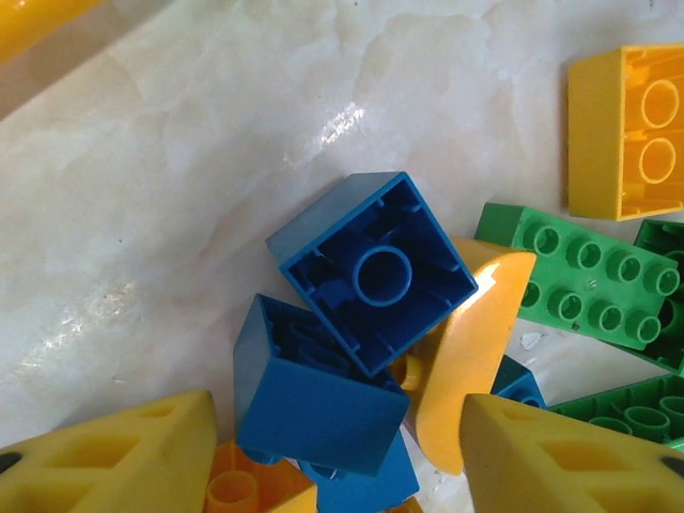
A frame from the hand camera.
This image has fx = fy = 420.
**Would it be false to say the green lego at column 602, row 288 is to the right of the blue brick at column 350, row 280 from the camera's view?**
no

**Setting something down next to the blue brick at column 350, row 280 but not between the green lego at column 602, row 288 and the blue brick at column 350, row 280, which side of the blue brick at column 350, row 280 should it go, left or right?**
left

